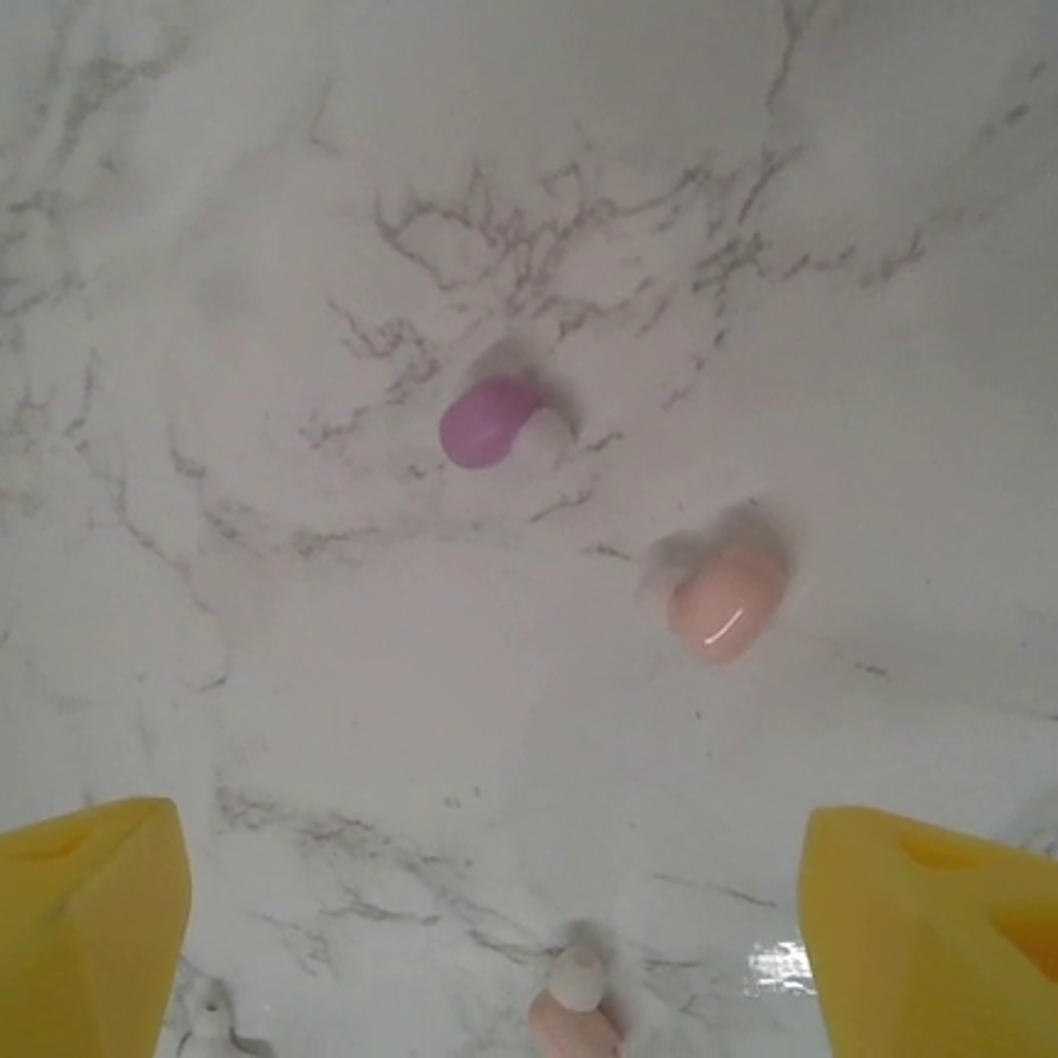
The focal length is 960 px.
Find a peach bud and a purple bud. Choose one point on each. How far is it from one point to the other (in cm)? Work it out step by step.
Peach bud: at (727, 597), depth ≈ 16.2 cm
Purple bud: at (492, 420), depth ≈ 18.2 cm
Difference in the image plane ≈ 5.0 cm
Depth difference = 18.2 - 16.2 = 2.0 cm
Straight-line distance = sqrt(difference in the image plane^2 + depth difference^2) = sqrt(5.0^2 + 2.0^2) = 5.4 cm
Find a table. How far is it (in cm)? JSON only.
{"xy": [931, 175], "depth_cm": 14.1}
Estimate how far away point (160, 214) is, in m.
0.254
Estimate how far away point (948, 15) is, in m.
0.136
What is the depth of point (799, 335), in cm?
15.8
